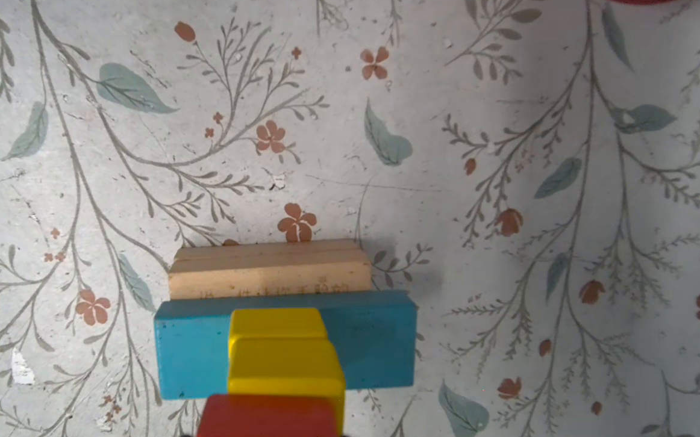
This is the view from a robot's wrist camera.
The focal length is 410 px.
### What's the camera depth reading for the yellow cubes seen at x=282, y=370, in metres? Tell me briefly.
Depth: 0.099 m.

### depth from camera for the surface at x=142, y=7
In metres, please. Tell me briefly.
Close to 0.144 m.

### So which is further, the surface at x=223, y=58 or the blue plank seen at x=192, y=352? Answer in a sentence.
That would be the surface at x=223, y=58.

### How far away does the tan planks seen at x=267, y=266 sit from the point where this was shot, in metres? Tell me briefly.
0.146 m, roughly.

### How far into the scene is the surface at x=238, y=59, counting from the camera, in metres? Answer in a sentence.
It's 0.156 m away.

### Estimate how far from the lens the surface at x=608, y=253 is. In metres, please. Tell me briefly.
Estimated at 0.212 m.

